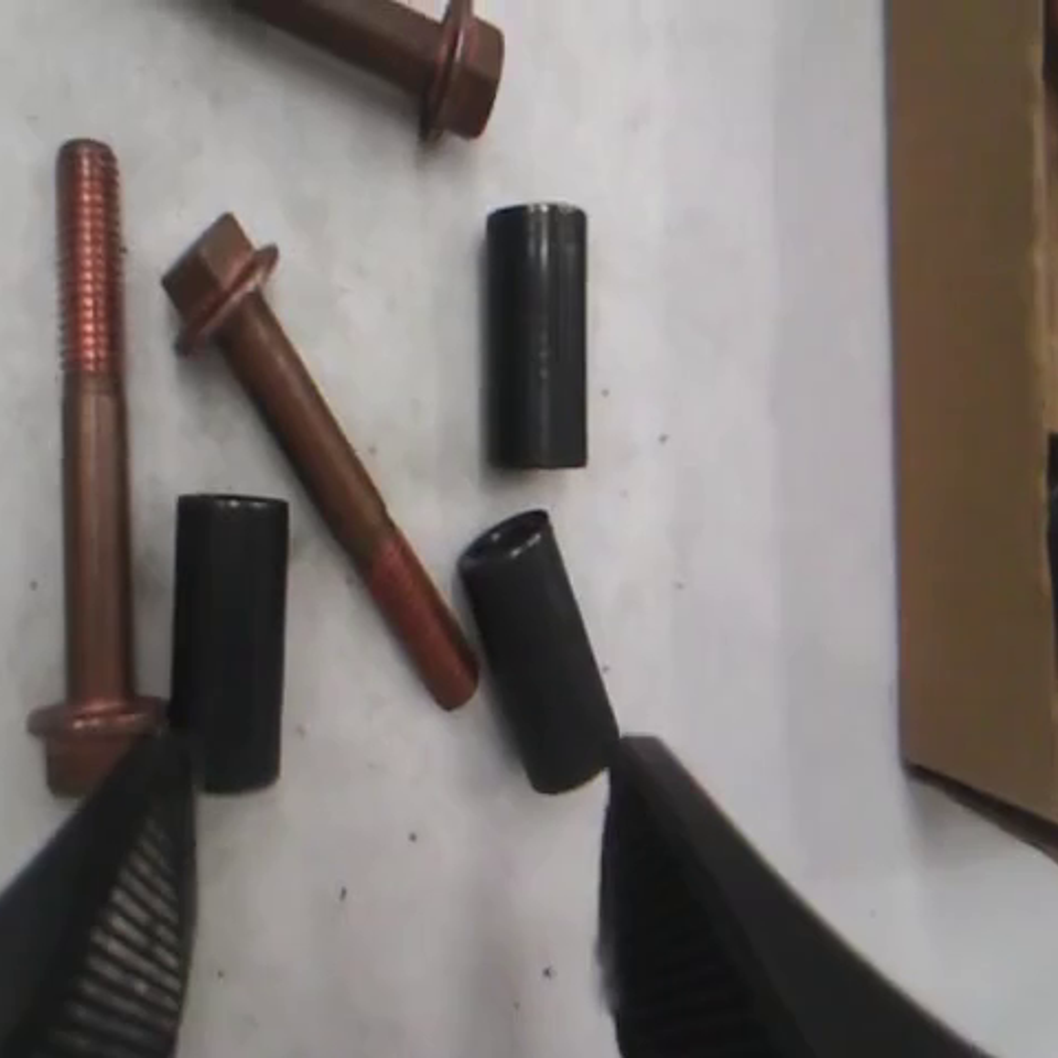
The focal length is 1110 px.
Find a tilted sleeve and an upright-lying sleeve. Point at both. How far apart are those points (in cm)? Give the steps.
Tilted sleeve: pixel (541, 649), depth ≈ 16.7 cm
Upright-lying sleeve: pixel (230, 640), depth ≈ 15.4 cm
Offset across the image ≈ 4.5 cm
Depth offset = 16.7 - 15.4 = 1.3 cm
Distance = √(offset across the image² + depth offset²) = √(4.5² + 1.3²) = 4.7 cm
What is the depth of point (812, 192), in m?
0.201
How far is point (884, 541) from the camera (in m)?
0.212
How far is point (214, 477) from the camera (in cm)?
17.0
